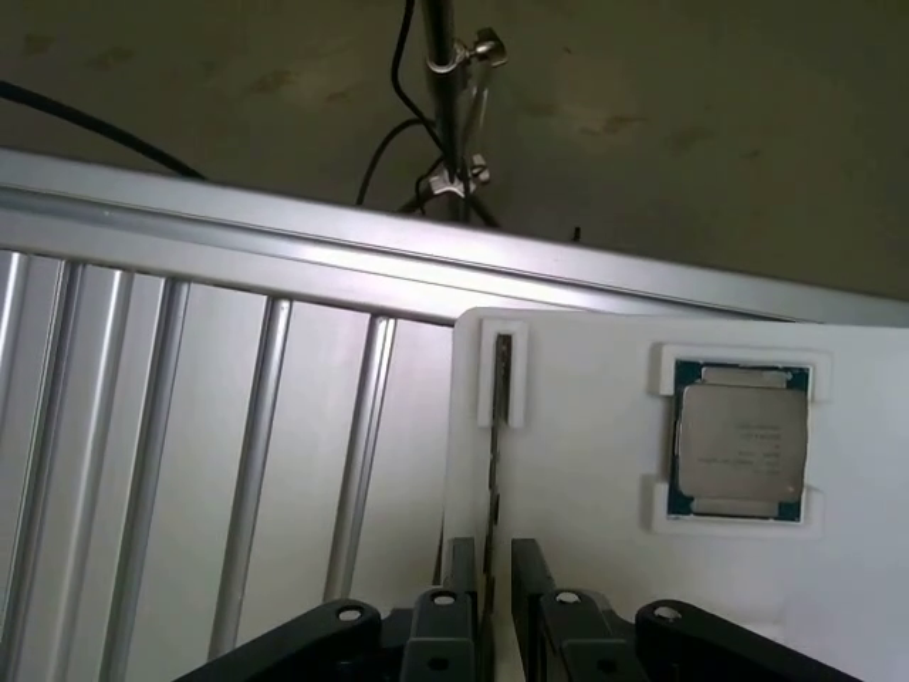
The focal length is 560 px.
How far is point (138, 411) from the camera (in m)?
0.21
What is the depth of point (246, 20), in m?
1.09
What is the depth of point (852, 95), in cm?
106.9
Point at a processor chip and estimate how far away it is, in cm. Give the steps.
Location: (740, 444)
Endpoints: (735, 515), (744, 365)
Size in the image = sqrt((744 - 735)^2 + (515 - 365)^2) = 150 px
Physical size: about 5.1 cm
Distance from the camera = focal length * physical size / size in the image = 560 * 5.1 / 150 = 19.0 cm
